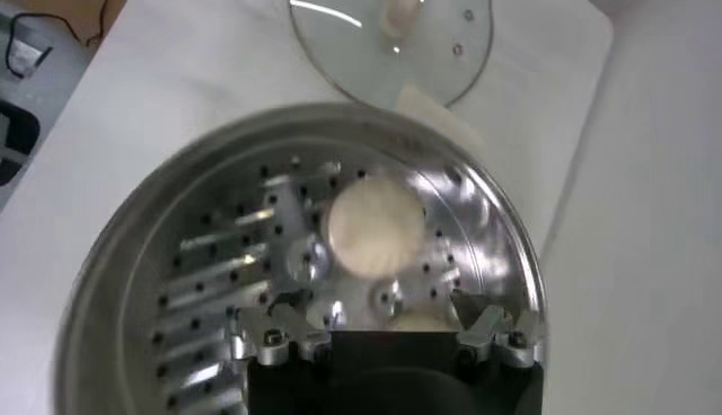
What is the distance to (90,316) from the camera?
0.629 ft

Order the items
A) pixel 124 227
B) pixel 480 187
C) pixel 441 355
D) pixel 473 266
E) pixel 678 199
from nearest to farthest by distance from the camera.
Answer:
pixel 441 355, pixel 124 227, pixel 480 187, pixel 473 266, pixel 678 199

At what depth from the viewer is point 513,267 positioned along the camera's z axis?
0.26m

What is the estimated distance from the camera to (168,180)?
202 mm

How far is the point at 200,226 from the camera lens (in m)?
0.26

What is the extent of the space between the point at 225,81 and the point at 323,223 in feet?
0.78

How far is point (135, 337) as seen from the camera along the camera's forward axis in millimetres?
245

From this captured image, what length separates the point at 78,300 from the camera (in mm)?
184

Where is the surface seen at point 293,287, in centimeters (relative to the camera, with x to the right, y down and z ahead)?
(-5.4, 5.9, 28.1)

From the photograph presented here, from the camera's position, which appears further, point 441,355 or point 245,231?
point 245,231

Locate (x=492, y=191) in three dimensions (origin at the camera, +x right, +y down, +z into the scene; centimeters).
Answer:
(8.6, -1.2, 24.9)

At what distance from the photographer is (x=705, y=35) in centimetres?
45.0

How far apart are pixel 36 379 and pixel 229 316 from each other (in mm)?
251

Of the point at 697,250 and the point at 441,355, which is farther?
the point at 697,250

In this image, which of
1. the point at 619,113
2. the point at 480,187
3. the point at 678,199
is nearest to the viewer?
the point at 480,187

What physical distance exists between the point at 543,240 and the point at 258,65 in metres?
0.44

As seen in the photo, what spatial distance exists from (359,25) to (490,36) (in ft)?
0.61

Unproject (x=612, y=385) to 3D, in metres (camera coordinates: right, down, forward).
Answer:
(0.252, 0.179, 0.374)

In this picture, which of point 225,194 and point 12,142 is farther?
point 12,142

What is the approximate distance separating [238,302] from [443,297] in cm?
16.6

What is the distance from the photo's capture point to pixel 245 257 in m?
0.27

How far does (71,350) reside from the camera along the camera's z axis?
0.596 feet

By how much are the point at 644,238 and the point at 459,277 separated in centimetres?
24.7
